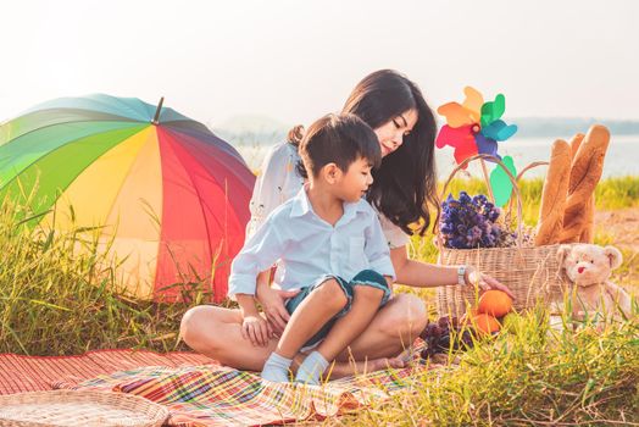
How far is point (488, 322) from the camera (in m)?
3.97
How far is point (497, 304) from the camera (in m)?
4.02
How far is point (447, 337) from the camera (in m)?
3.85
